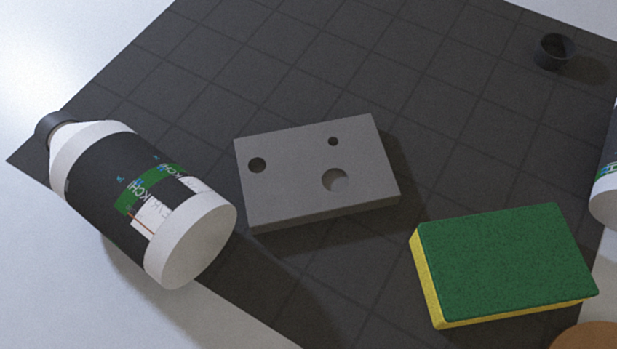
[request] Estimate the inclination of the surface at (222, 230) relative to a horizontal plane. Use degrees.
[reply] 90°
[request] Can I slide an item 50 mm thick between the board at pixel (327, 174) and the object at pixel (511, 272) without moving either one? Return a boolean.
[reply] false
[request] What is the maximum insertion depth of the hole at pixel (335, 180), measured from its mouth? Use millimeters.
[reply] 5 mm
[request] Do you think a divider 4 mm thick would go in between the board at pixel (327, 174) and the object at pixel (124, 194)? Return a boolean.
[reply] true
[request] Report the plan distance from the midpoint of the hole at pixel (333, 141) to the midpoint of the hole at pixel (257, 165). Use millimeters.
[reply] 61 mm
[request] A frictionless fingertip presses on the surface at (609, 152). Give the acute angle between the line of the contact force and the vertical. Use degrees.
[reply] 81°
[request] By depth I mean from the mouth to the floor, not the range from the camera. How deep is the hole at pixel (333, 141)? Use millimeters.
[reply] 6 mm
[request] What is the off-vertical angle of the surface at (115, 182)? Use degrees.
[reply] 79°
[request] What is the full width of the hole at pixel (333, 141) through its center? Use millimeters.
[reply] 9 mm
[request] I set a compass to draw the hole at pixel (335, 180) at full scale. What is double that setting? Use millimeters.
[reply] 20 mm
